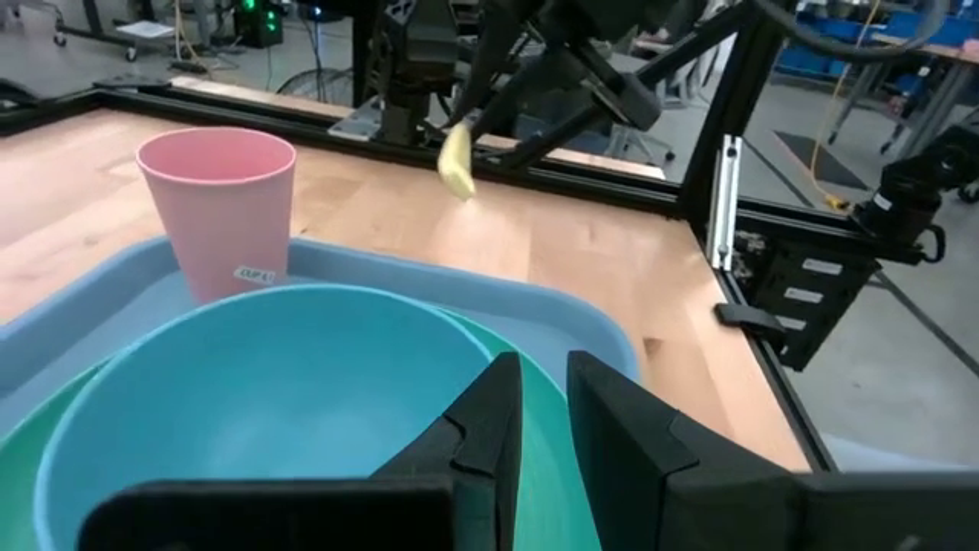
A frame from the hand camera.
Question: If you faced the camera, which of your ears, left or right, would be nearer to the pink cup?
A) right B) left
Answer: A) right

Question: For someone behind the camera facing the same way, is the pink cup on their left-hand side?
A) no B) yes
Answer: B) yes

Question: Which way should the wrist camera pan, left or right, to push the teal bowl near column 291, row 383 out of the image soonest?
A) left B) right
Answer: B) right

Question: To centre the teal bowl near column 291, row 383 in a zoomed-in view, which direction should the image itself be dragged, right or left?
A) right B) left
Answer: A) right

